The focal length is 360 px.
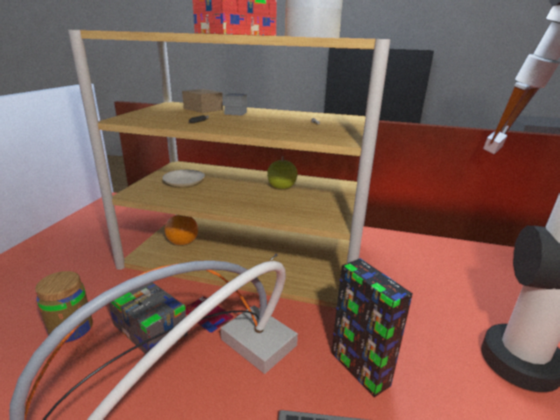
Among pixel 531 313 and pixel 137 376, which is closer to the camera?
pixel 137 376

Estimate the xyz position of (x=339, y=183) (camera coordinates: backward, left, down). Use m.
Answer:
(-0.817, -0.135, -0.060)

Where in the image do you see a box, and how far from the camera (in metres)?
(369, 325), 0.481 metres

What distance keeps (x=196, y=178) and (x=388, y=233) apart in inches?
19.90

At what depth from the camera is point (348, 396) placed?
20.01 inches

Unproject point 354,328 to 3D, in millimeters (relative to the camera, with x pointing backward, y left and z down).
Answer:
(-510, -106, 167)

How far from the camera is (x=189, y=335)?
0.60 meters

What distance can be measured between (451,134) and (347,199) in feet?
1.31

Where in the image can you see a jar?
[62, 301]

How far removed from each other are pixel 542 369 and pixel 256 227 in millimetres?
623

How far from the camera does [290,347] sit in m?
0.57

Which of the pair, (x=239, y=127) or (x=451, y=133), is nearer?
(x=239, y=127)

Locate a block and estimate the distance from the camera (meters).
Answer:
(495, 143), 0.786 meters

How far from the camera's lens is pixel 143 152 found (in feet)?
3.86

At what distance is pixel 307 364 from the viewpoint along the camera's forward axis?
1.827ft

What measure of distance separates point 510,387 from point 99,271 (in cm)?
76.3

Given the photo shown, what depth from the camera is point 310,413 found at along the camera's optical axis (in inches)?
18.48

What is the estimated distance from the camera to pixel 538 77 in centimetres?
69.0

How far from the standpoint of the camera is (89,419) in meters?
0.36
